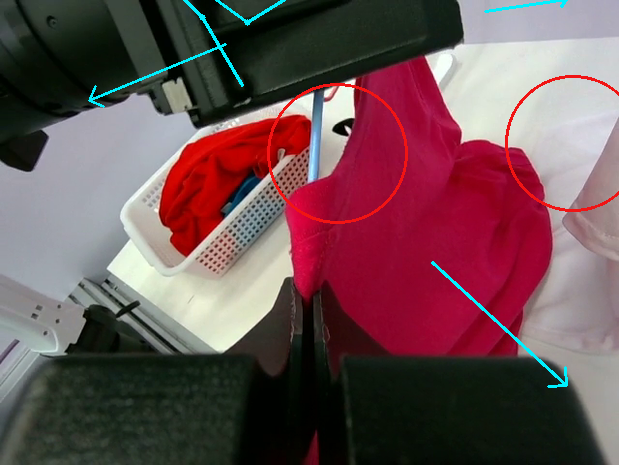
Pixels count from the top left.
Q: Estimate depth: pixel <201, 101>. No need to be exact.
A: Its depth is about 11 cm.
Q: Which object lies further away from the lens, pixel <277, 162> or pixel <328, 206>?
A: That's pixel <277, 162>.
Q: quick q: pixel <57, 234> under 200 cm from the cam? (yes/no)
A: yes
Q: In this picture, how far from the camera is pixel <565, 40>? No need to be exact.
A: Around 61 cm.
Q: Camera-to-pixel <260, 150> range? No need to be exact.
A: 59 cm from the camera.
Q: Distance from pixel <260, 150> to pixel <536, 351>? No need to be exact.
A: Straight line: 45 cm.
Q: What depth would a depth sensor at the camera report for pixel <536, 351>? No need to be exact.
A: Approximately 40 cm.
